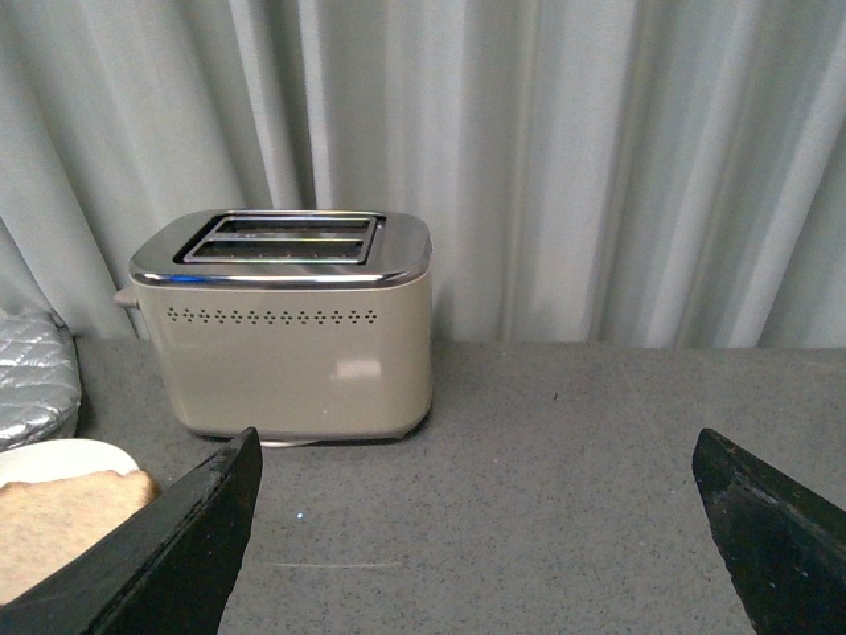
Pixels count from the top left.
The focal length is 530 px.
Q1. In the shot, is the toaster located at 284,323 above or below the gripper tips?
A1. Above

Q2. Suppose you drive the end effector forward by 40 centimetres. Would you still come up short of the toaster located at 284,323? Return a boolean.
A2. False

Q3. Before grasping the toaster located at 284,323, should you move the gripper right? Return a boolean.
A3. False

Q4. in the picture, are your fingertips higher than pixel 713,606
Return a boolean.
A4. True

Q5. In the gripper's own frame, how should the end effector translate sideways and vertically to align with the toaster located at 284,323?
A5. 12.0 centimetres left / 14.1 centimetres down

